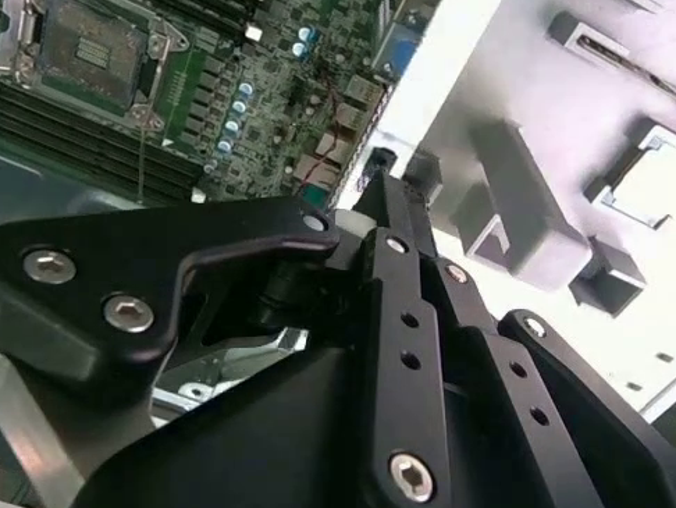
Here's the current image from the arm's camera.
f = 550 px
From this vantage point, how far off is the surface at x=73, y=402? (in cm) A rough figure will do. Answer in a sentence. From the viewpoint of this photo, the surface at x=73, y=402 is 7 cm away.
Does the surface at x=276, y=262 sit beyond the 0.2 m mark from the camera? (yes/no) No.
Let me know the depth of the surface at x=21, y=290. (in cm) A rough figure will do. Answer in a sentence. In this image, the depth of the surface at x=21, y=290 is roughly 7 cm.
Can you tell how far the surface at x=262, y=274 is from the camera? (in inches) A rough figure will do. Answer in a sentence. The distance from the camera to the surface at x=262, y=274 is 4 in.
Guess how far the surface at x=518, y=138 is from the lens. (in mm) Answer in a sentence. The distance from the camera to the surface at x=518, y=138 is 333 mm.
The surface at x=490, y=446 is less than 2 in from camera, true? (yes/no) No.
